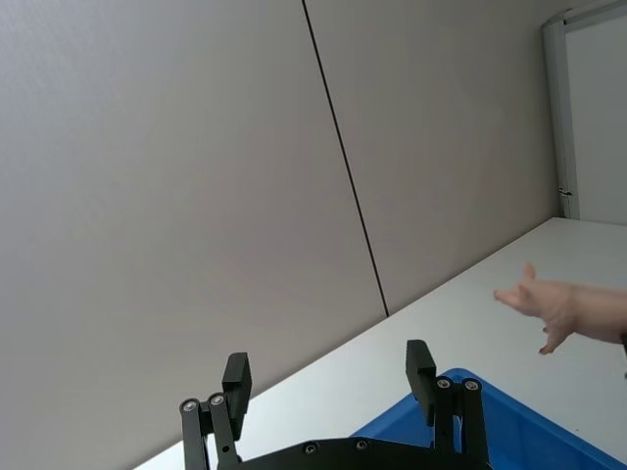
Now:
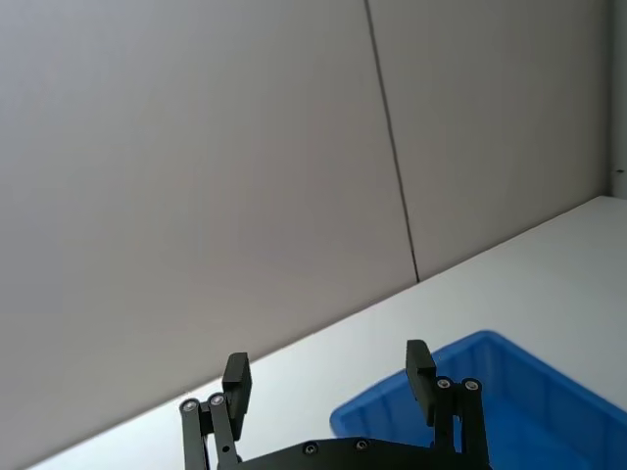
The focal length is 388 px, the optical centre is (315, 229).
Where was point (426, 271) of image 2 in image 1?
[394, 304]
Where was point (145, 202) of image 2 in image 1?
[96, 256]
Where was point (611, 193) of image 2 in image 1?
[563, 214]
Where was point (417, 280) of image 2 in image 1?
[387, 314]
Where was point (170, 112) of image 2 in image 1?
[121, 161]
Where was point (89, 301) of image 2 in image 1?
[34, 368]
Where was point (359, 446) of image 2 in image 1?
on the gripper
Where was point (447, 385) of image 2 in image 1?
on the gripper
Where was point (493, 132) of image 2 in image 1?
[447, 164]
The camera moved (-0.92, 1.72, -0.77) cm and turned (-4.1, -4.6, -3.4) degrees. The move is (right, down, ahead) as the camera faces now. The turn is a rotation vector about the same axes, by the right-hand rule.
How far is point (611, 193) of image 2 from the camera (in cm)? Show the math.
In image 1: (563, 214)
Lens distortion: small
Corrected for the turn = (563, 214) rotated by (4.1, 4.6, 3.4) degrees = (612, 201)
Parallax in y = 201 - 193 = 8 px, too small to triangulate
Estimated depth ~ 72.5 cm
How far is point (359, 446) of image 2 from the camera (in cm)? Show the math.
In image 1: it moves with the camera, so can't triangulate
Estimated depth ~ 13.7 cm
